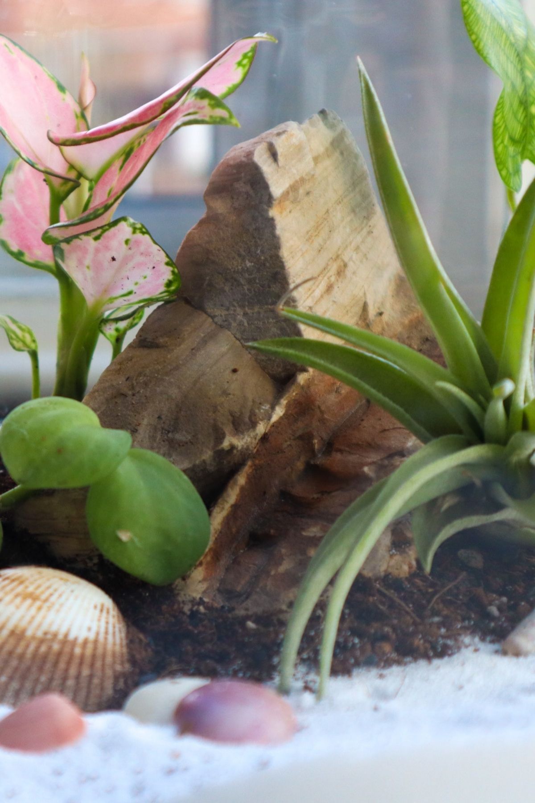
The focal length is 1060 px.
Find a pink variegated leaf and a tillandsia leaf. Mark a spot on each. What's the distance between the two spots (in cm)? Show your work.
Pink variegated leaf: at (131, 124), depth: about 25.2 cm
Tillandsia leaf: at (423, 256), depth: about 26.2 cm
Gap across the image: about 7.7 cm
Depth gap = 26.2 - 25.2 = 1.0 cm
Straight-line distance = sqrt(gap across the image^2 + depth gap^2) = sqrt(7.7^2 + 1.0^2) = 7.8 cm
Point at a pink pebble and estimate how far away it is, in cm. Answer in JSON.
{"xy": [236, 714], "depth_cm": 19.6}
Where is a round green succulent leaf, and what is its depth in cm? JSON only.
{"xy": [148, 518], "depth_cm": 24.0}
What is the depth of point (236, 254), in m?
0.298
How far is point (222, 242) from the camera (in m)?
0.299
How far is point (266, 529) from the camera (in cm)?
28.0
